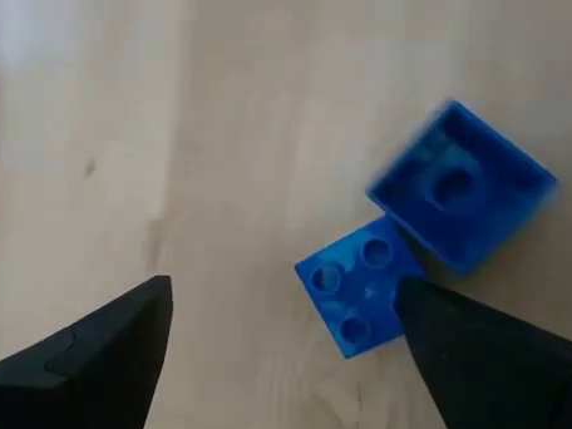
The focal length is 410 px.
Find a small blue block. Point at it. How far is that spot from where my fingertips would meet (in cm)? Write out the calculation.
Where the fingertips would meet: at (285, 300), depth ≈ 11.0 cm
Small blue block: at (351, 274), depth ≈ 11.1 cm
Forward = object depth - fingertip depth = 11.1 - 11.0 = 0.1 cm
Right of the fingertips ≈ 1.8 cm
Down from the fingertips ≈ -0.7 cm
Total distance = √(forward² + right² + down²) = √(0.1² + 1.8² + (-0.7)²) = 1.9 cm
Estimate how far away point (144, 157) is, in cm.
15.0
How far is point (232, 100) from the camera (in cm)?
13.7
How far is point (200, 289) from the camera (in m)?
0.148
